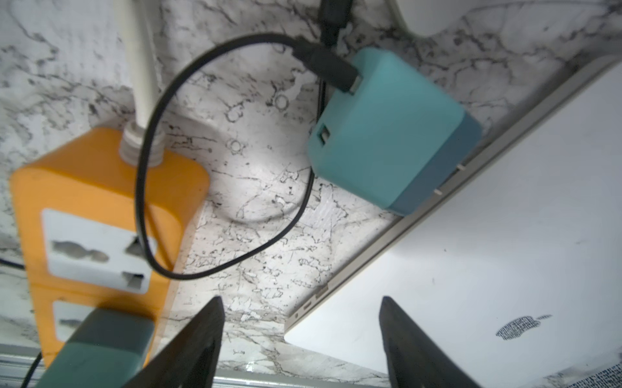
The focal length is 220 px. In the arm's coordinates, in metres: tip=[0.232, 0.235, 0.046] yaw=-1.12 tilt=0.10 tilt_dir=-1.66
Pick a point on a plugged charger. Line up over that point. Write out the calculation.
Plugged charger: at (98, 345)
Spot straight below the gripper: (299, 245)
Gap right in the picture ≈ -0.079 m
Gap up in the picture ≈ 0.002 m
Picture right, in the arm's axes = (cos(yaw), sin(yaw)) = (cos(-1.12), sin(-1.12)) = (0.436, -0.900)
Picture up, in the arm's axes = (-sin(yaw), cos(yaw)) = (0.900, 0.436)
Move = gap right · picture right + gap up · picture up = -0.079 · (0.436, -0.900) + 0.002 · (0.900, 0.436) = (-0.033, 0.072) m
Goal = tip + move = (0.232, 0.235) + (-0.033, 0.072) = (0.199, 0.307) m
Distance to move = √((-0.033)² + 0.072²) = 0.079 m
Lined up to begin with (within 0.02 m)? 0.079 ≥ 0.02, so no
